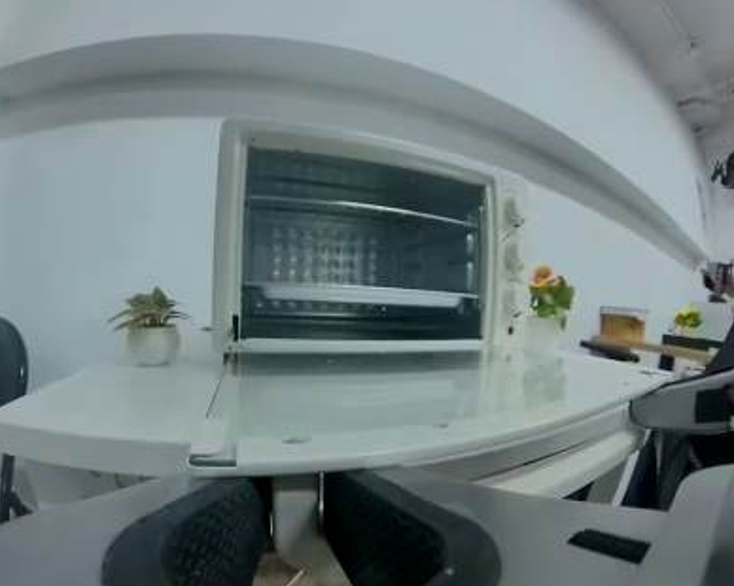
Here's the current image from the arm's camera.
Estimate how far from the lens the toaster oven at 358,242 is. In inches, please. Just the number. 22.1
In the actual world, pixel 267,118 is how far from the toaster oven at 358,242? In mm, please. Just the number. 489
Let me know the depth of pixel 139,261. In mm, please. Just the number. 565
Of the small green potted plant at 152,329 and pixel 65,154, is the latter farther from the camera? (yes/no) Yes.
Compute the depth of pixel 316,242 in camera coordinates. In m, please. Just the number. 0.533
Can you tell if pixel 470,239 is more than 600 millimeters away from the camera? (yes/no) No.
